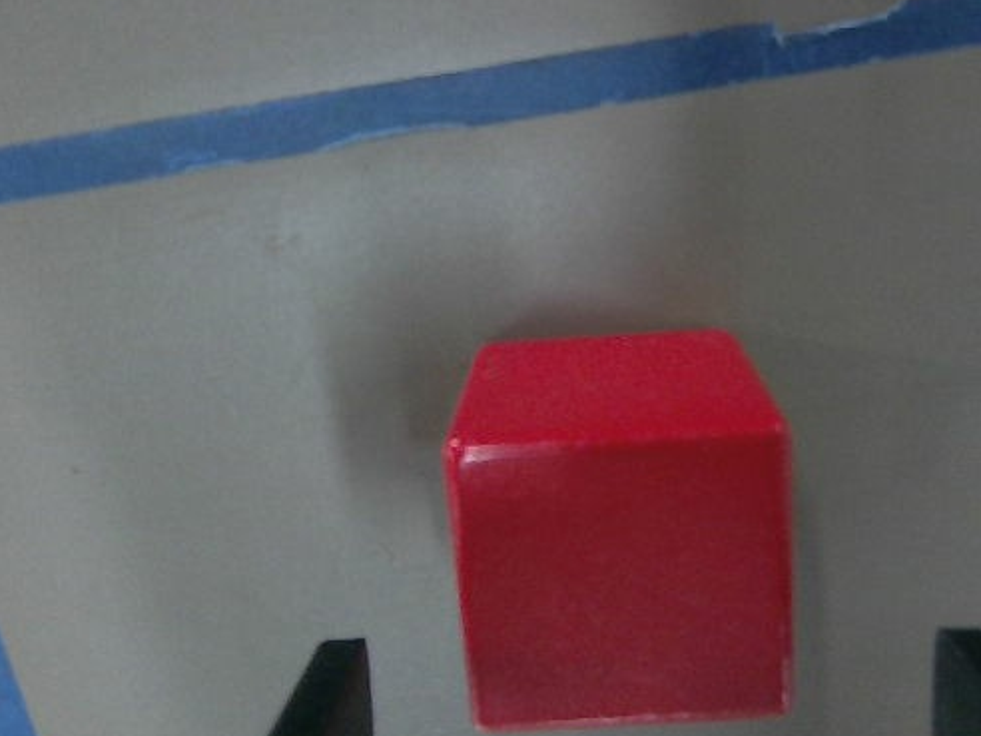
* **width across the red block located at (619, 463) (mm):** 48
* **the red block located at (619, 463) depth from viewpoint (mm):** 131
